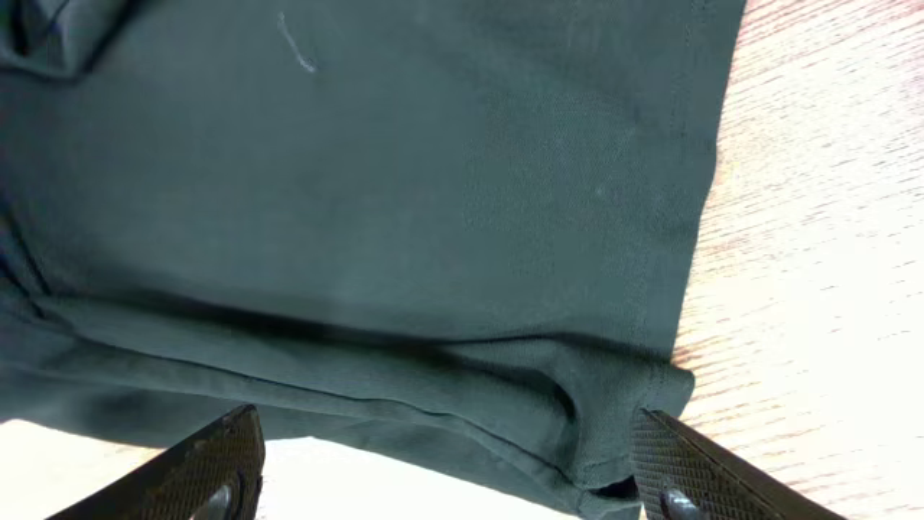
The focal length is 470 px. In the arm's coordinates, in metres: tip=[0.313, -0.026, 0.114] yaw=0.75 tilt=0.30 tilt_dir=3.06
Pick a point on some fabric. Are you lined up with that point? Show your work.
Fabric: pixel (354, 197)
Going straight down, the gripper lands at: (514, 279)
Offset right in the image ~ -0.077 m
Offset up in the image ~ 0.036 m
Image right, in the arm's axes = (cos(yaw), sin(yaw)) = (cos(0.75), sin(0.75)) = (0.732, 0.682)
Image up, in the arm's axes = (-sin(yaw), cos(yaw)) = (-0.682, 0.732)
Move = offset right * image right + offset up * image up = -0.077 * (0.732, 0.682) + 0.036 * (-0.682, 0.732) = (-0.081, -0.026) m
Target = tip + move = (0.313, -0.026) + (-0.081, -0.026) = (0.232, -0.052) m
Distance to move = sqrt((-0.081)**2 + (-0.026)**2) = 0.085 m
Lined up (within 0.02 m)? 0.085 >= 0.02, so no
